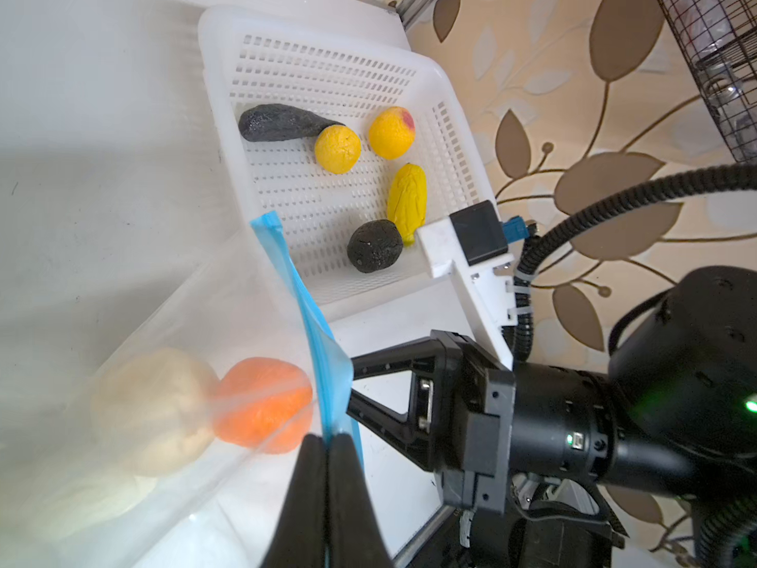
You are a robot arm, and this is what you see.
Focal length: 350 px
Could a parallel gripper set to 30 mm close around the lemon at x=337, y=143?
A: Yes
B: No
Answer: B
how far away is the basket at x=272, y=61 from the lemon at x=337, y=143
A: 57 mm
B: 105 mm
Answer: B
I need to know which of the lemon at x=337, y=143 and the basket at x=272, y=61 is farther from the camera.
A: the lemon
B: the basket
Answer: A
